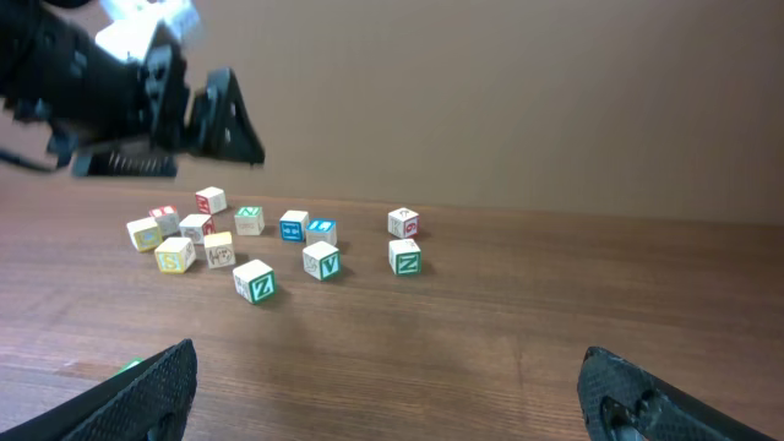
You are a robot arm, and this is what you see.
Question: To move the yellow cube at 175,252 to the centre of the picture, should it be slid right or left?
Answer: right

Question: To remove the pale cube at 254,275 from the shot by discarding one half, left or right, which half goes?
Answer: left

